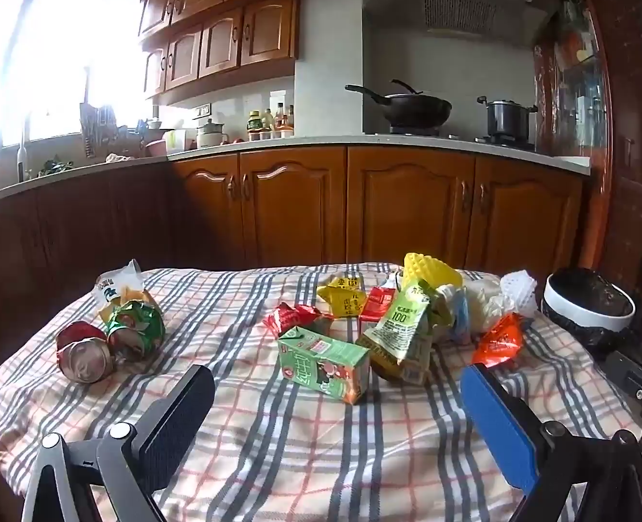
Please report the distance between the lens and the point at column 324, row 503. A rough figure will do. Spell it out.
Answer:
one hundred forty-three millimetres
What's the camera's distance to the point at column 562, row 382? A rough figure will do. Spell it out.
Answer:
two hundred twenty-four millimetres
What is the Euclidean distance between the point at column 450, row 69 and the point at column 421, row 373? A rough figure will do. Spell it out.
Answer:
one thousand five hundred ninety-one millimetres
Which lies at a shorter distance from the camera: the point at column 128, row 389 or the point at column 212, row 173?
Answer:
the point at column 128, row 389
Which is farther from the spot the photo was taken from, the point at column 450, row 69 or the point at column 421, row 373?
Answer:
the point at column 450, row 69
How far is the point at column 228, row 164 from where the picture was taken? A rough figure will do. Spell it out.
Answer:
one thousand one hundred eighty-five millimetres
